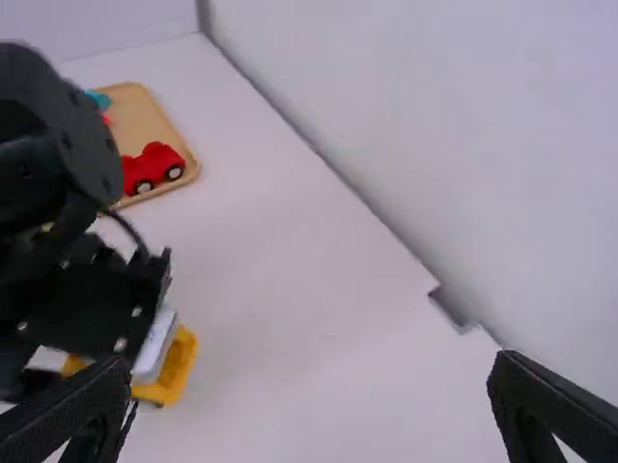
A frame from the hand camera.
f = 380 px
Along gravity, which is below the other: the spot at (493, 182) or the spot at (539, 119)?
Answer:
the spot at (493, 182)
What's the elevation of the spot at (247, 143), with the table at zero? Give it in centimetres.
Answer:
0.0 centimetres
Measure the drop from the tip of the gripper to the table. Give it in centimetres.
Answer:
32.0 centimetres
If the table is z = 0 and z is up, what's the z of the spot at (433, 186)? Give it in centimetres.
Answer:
9.1 centimetres
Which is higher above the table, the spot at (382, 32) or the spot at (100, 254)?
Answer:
the spot at (382, 32)
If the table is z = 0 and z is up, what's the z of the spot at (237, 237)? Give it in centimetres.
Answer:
0.0 centimetres
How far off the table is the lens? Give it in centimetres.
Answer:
41.6 centimetres
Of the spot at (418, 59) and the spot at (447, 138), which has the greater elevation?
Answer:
the spot at (418, 59)
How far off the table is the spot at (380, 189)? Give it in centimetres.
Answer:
1.9 centimetres
